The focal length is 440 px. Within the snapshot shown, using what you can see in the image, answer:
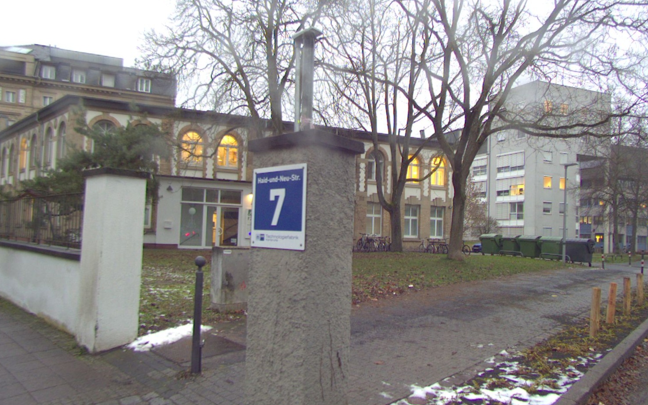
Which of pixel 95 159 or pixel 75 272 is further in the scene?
pixel 95 159

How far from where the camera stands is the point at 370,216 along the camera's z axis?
30049 mm

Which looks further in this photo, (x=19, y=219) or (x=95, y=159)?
(x=95, y=159)

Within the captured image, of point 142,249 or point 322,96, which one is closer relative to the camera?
point 322,96

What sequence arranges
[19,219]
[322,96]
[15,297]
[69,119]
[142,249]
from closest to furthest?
1. [322,96]
2. [142,249]
3. [15,297]
4. [19,219]
5. [69,119]

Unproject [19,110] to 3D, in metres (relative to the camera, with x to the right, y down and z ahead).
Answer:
(-32.11, -9.35, 45.47)

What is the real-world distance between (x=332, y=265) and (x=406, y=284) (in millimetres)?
4365

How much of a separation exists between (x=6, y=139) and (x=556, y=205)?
188ft

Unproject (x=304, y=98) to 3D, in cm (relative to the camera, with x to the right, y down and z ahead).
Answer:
(-13, -67, 295)

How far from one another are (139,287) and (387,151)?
23.7 m

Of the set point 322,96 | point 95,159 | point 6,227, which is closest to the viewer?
point 322,96

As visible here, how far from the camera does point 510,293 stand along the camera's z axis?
367 inches

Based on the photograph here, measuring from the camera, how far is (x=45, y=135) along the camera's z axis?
2656 cm

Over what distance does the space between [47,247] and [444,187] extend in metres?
28.3

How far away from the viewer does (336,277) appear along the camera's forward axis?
10.7m

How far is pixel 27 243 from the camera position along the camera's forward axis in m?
6.66

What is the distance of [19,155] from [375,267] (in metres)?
28.8

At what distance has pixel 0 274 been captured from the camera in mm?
7669

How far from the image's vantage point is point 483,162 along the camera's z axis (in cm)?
6132

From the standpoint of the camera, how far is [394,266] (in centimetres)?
1417

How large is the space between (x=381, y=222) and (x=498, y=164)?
117ft

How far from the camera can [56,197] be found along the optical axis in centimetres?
628

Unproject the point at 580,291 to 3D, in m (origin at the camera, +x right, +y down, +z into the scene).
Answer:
(5.98, 2.00, 10.25)
